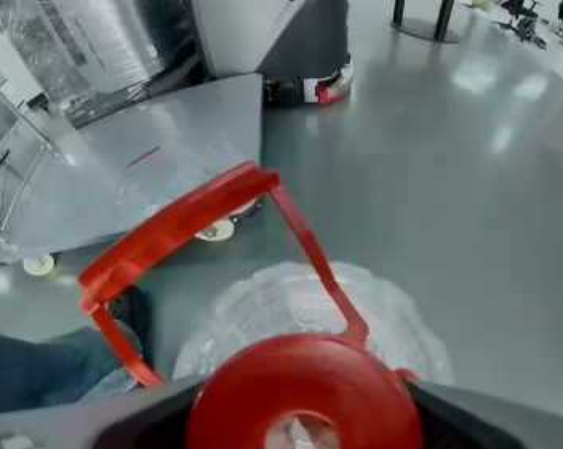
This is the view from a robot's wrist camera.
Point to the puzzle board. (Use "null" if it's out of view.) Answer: null
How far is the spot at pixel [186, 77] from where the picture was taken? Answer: roughly 100.1 cm
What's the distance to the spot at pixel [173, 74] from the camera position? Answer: roughly 96.1 cm
